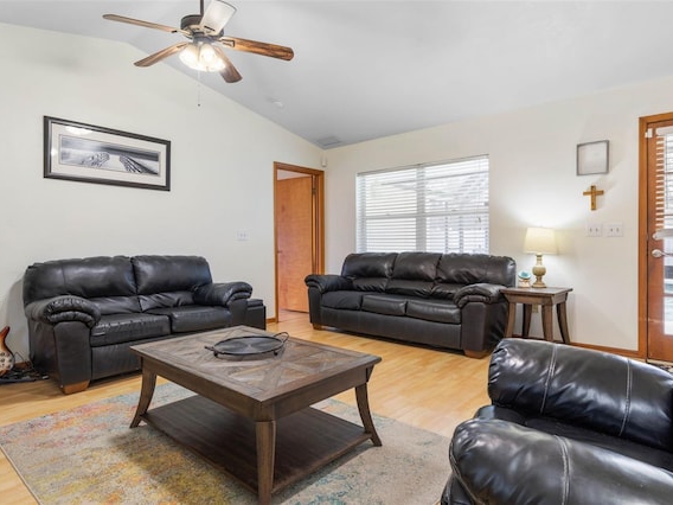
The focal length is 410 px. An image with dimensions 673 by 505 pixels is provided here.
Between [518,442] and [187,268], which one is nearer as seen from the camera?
[518,442]

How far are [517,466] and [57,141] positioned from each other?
4202 millimetres

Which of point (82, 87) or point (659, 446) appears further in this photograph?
point (82, 87)

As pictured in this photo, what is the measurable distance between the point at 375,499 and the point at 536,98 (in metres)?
3.90

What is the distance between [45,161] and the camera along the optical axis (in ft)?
11.5

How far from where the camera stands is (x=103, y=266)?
3.61 metres

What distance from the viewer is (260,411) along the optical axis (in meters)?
1.57

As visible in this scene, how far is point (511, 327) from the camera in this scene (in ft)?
12.7

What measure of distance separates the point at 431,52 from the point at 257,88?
1998mm

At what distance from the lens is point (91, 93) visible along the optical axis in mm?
3789

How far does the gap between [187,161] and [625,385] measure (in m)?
4.36

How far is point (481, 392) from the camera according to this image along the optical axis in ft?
9.54

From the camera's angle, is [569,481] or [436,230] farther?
[436,230]

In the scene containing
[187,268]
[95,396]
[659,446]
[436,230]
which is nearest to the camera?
[659,446]

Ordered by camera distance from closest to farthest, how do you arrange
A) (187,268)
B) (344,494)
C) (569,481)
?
(569,481) < (344,494) < (187,268)

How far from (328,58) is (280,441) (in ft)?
10.9

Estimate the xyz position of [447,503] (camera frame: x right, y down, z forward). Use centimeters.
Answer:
(29, 67, 110)

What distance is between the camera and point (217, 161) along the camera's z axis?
481 cm

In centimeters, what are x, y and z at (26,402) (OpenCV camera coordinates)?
(-212, 102, 275)

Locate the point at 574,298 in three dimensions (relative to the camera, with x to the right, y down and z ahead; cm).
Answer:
(231, 44, 403)

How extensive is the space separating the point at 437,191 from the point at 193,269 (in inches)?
118

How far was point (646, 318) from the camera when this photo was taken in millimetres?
3645

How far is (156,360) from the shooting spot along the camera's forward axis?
210 cm
